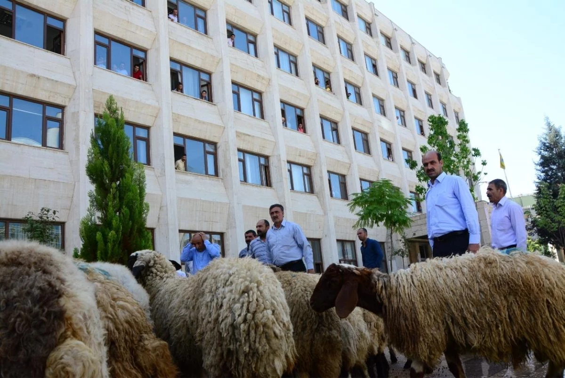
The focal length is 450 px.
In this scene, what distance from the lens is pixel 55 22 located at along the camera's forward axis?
51.8ft

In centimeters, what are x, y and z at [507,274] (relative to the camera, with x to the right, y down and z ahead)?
(217, 82, 438)

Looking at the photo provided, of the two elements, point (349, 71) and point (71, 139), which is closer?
point (71, 139)

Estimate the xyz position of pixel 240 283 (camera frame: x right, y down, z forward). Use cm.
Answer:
(-42, 95, 458)

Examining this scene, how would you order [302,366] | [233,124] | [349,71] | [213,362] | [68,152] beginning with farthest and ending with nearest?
1. [349,71]
2. [233,124]
3. [68,152]
4. [302,366]
5. [213,362]

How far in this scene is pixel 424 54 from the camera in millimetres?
40875

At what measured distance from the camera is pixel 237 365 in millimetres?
4297

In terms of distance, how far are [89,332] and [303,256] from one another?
4.90m

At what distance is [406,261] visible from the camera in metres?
29.3

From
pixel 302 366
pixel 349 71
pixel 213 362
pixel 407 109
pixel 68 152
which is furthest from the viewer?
pixel 407 109

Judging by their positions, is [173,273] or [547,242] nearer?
[173,273]

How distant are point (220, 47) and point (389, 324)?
18464 millimetres

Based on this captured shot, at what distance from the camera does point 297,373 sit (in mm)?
5539

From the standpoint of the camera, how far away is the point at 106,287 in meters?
4.01

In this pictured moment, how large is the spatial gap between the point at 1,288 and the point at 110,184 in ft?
33.4

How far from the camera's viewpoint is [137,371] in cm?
368

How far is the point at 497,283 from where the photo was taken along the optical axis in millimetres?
4375

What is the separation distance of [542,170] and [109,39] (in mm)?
40319

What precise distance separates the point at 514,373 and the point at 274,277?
4049 mm

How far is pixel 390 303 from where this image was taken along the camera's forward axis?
4.62m

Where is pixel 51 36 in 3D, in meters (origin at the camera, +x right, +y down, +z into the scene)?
(-7.91, -5.22, 15.55)

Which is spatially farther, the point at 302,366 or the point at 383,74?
the point at 383,74

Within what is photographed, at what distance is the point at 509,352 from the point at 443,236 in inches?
62.7
